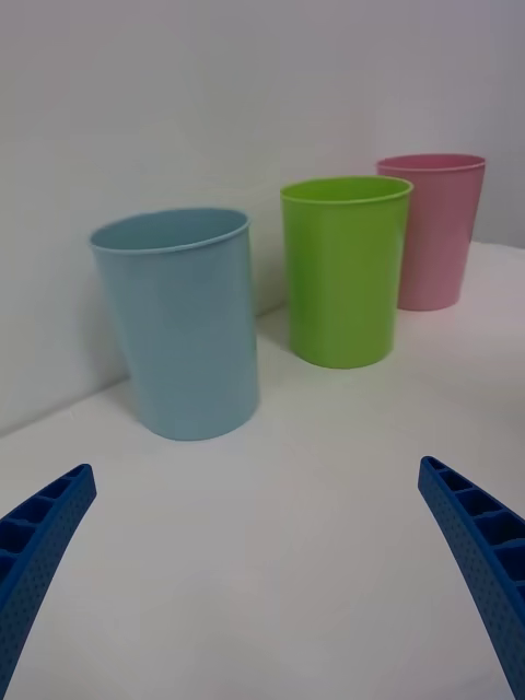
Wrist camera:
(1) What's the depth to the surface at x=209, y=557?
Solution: Roughly 355 millimetres.
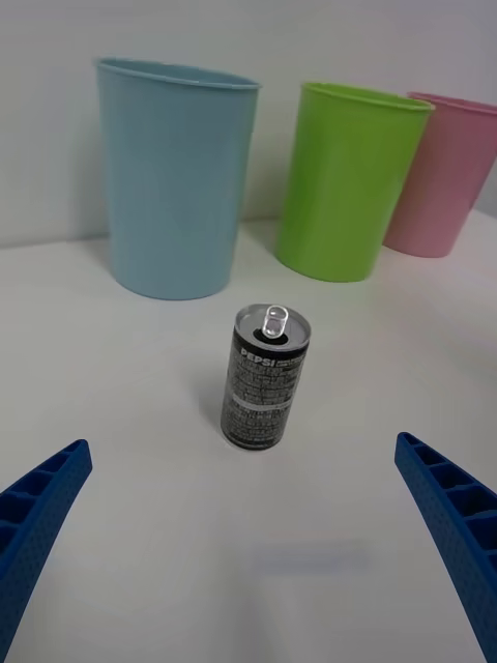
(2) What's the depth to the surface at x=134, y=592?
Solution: Roughly 218 millimetres.
